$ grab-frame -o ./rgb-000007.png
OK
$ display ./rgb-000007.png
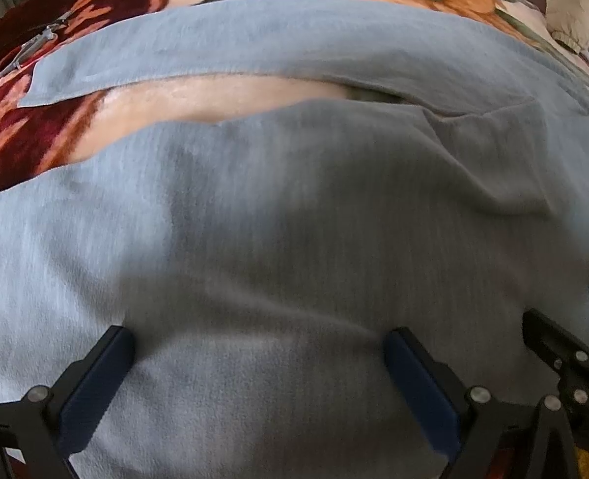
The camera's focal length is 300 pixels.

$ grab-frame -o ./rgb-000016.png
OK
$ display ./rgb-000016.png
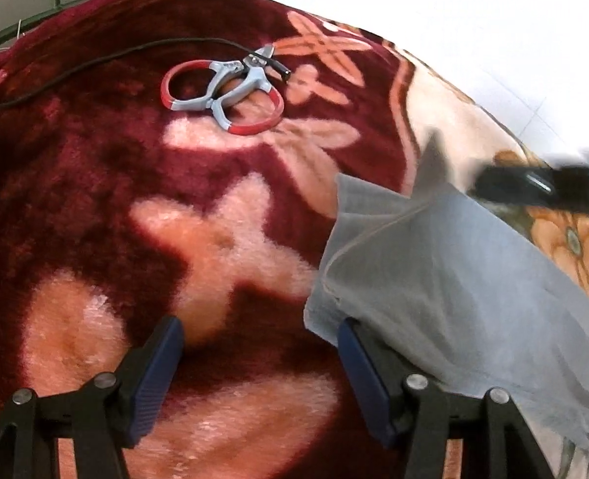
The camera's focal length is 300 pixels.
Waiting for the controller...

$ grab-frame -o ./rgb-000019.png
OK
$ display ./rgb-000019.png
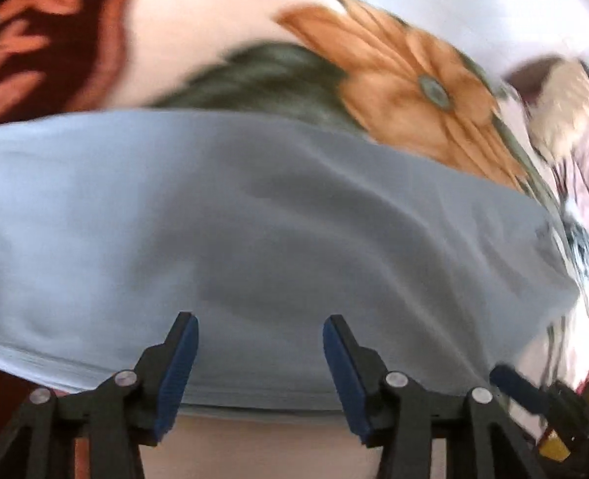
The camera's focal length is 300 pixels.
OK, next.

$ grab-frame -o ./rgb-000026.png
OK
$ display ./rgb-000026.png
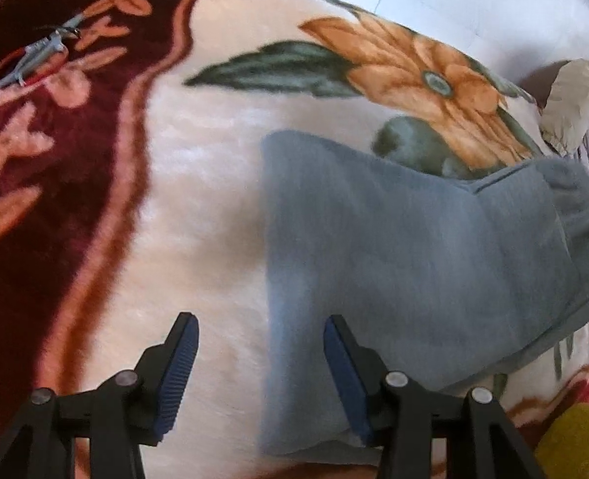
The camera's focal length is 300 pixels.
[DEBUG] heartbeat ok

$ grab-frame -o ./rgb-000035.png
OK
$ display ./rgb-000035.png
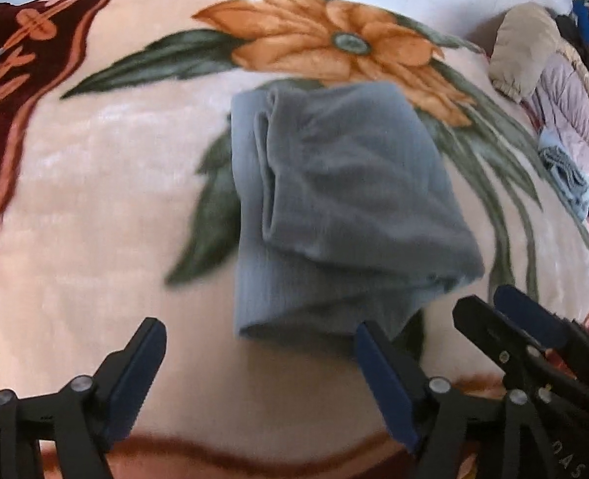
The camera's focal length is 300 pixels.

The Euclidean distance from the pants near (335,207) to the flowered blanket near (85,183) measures 178 mm.
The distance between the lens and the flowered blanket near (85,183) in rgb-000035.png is 180 mm.
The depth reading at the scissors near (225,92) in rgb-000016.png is 230 mm.
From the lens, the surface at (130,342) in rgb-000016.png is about 100 mm away.
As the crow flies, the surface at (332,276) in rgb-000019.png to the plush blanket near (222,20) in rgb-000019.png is 285 mm.
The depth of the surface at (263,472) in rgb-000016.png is 89 mm.
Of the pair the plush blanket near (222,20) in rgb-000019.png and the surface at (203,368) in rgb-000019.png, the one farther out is the plush blanket near (222,20) in rgb-000019.png.
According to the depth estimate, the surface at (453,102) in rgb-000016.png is 410 mm from the camera.
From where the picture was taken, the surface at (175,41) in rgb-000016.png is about 233 mm away.
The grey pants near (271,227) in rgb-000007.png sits 110 mm from the camera.
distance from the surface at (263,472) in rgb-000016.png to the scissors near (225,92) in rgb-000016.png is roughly 261 mm
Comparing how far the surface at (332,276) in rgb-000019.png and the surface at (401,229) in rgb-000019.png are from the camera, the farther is the surface at (401,229) in rgb-000019.png.
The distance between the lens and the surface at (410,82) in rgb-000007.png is 160 mm.
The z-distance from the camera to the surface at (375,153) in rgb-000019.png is 224 mm.
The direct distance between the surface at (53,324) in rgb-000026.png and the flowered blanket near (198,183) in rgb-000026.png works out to 130 mm.
